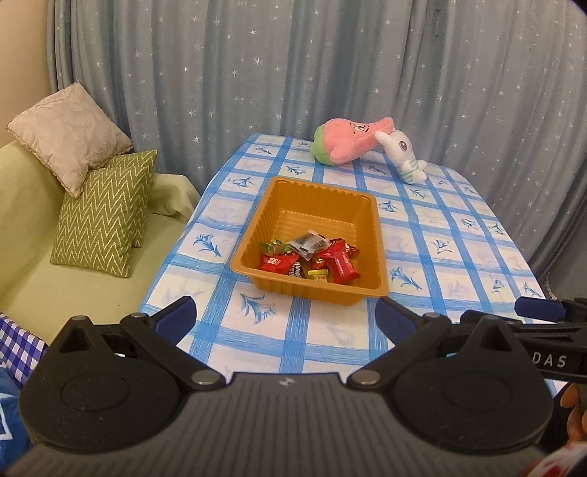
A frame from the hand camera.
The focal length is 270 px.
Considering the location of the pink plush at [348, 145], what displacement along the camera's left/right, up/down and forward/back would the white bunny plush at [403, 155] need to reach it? left 15.2 cm, up 2.4 cm and forward 1.6 cm
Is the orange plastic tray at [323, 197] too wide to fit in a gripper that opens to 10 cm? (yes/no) yes
